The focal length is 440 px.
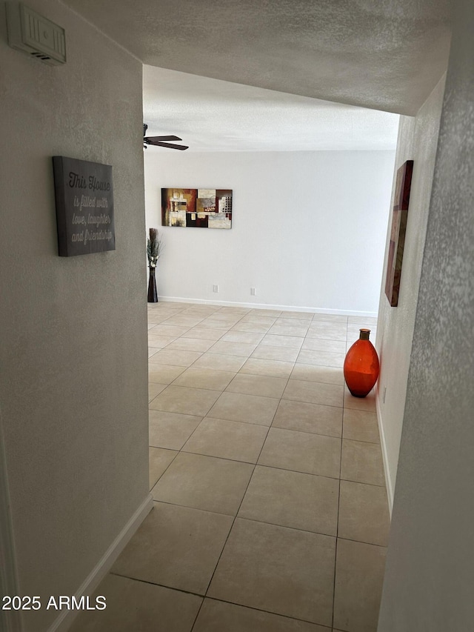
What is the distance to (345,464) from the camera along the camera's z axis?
294cm

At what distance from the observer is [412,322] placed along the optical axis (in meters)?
2.22

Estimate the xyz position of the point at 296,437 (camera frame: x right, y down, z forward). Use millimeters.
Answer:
(445, 907, 3273)

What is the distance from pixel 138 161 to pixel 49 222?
71 cm

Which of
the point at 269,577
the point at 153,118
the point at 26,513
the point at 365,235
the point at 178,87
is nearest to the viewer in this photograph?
the point at 26,513

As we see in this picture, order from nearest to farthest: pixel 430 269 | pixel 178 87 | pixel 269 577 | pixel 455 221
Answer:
pixel 455 221, pixel 430 269, pixel 269 577, pixel 178 87

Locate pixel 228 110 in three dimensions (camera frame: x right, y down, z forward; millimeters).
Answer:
(-77, -1868, 3975)

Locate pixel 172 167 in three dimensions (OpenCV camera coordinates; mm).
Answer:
(-1091, -2535, 7461)

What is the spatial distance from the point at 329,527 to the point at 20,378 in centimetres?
178

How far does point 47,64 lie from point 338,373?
3890 mm

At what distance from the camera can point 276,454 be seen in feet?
9.97

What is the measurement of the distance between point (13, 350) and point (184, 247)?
253 inches

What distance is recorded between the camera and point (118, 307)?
1.95 m

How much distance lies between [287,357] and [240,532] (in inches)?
115

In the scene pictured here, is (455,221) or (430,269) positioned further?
(430,269)

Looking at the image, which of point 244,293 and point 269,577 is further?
point 244,293

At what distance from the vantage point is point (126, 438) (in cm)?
212

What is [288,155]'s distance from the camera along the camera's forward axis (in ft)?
22.5

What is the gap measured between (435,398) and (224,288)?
22.3 feet

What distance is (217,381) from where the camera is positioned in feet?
14.1

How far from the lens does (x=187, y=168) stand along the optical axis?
7414mm

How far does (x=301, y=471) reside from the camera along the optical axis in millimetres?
2848

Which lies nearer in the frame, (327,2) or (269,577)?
(327,2)
